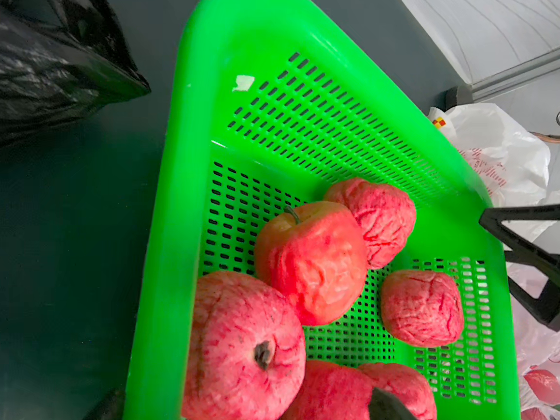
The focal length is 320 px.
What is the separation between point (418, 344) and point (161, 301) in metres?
0.29

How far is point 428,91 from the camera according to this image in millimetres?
562

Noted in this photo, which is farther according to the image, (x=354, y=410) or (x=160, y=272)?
(x=354, y=410)

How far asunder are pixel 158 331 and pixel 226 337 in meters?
0.05

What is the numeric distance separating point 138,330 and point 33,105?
0.332 feet

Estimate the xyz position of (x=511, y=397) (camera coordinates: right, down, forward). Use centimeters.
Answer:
(20.8, 15.9, 30.4)

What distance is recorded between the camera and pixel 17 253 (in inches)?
5.49

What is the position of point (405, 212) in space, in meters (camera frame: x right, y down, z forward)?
(0.094, 0.003, 0.257)

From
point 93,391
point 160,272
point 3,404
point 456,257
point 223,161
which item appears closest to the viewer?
point 160,272

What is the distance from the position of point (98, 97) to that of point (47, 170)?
0.154 feet

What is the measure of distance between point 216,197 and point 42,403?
13.3 cm

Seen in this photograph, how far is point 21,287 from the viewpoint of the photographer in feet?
0.45

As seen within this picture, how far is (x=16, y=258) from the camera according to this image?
0.454ft

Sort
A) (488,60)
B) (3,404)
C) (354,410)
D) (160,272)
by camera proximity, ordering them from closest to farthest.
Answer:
(160,272) → (3,404) → (354,410) → (488,60)

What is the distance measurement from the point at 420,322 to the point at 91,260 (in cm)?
27.2

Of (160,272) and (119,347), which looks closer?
(160,272)

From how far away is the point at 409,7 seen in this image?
588 mm

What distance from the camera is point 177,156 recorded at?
0.346 feet

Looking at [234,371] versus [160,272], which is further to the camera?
[234,371]

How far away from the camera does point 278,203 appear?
0.24 m

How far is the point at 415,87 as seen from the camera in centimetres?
52.6

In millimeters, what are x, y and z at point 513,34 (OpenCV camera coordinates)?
(419, -295, 645)

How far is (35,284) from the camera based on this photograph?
0.14m
